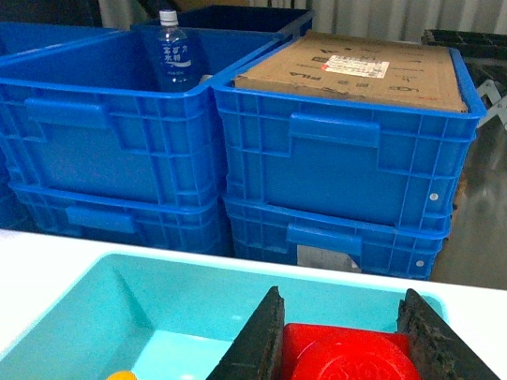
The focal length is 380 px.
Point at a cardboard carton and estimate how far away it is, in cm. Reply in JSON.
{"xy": [361, 69], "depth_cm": 58.6}
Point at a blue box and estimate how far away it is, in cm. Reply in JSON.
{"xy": [141, 304], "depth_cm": 38.7}
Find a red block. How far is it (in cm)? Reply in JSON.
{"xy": [351, 378], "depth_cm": 6.9}
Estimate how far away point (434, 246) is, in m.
0.499
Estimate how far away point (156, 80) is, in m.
0.833
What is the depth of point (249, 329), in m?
0.080
